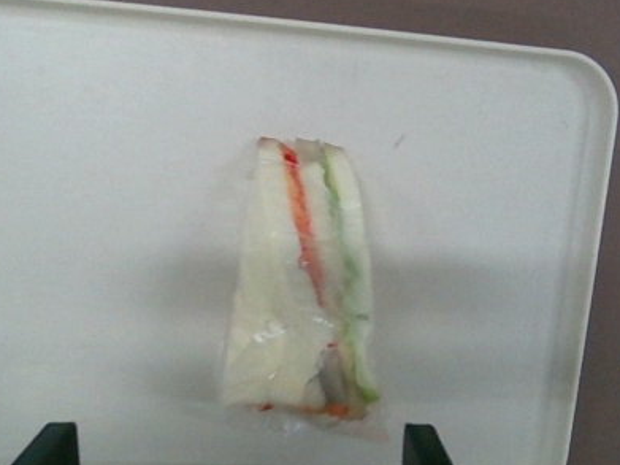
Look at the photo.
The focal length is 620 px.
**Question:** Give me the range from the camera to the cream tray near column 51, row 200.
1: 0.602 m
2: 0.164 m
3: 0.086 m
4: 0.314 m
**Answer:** 4

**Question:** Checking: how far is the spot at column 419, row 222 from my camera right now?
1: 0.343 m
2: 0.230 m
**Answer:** 1

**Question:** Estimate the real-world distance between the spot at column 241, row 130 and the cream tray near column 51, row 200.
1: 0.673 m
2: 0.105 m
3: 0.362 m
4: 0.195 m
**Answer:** 2

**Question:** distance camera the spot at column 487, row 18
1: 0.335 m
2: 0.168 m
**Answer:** 1

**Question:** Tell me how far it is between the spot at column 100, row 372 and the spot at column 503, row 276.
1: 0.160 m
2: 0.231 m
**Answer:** 2

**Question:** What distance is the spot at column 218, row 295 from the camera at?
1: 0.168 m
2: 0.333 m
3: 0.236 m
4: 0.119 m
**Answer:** 2

